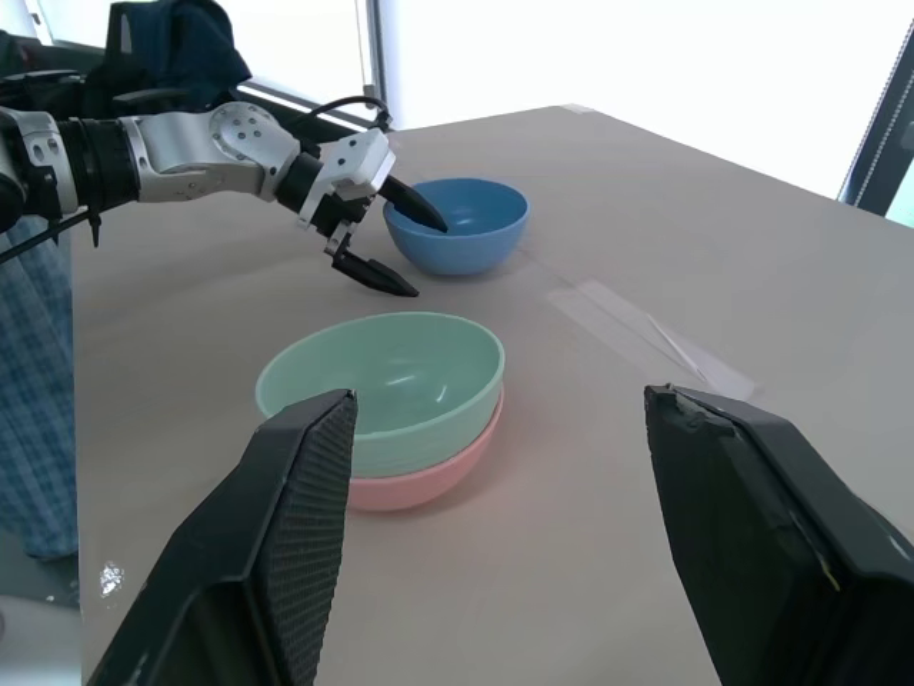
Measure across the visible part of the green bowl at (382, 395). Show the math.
Actual size ≈ 12.1 cm
Endpoints: (256, 395), (497, 395)
Apparent size = 497 - 256 = 241 px
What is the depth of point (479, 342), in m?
0.335
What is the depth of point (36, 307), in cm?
79.9
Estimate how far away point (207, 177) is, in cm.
41.2
